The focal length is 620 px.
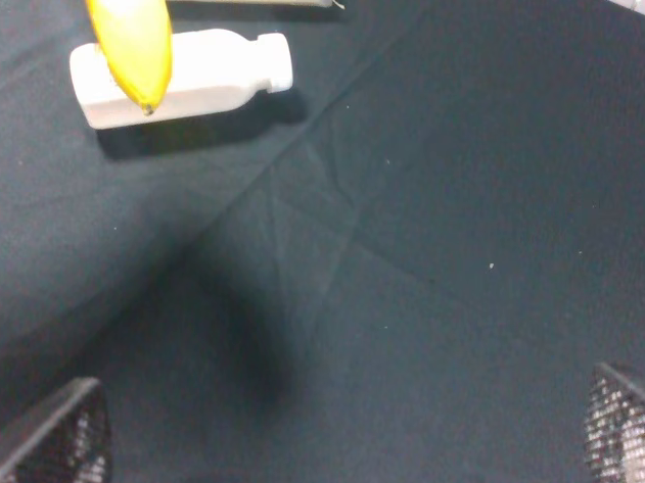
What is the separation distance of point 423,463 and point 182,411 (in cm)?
14.1

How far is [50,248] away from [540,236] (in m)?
0.334

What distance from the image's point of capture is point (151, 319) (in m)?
0.393

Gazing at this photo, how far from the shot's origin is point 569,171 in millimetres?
471

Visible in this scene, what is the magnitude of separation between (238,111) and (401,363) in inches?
9.36

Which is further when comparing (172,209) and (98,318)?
(172,209)

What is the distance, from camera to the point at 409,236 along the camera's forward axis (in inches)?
17.13

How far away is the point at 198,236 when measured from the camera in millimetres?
428

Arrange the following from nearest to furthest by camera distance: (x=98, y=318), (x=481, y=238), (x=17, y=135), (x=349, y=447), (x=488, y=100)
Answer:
(x=349, y=447), (x=98, y=318), (x=481, y=238), (x=17, y=135), (x=488, y=100)

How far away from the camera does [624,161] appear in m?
0.478

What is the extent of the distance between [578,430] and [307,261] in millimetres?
194

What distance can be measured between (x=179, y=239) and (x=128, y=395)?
0.111 metres

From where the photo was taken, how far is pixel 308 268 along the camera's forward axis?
0.418 metres

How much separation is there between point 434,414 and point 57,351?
0.750 feet

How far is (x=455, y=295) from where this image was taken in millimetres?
411

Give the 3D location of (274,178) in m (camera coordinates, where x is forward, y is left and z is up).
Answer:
(0.459, 0.035, 0.047)

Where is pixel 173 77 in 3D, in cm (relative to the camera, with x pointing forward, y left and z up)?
(44.3, 10.5, 11.6)

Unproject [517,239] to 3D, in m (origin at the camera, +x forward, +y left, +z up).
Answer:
(0.437, -0.136, 0.001)

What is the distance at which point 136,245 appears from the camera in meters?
0.422

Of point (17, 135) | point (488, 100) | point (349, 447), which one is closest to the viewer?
point (349, 447)

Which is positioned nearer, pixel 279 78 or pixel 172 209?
pixel 172 209

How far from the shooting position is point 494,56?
53.8 cm
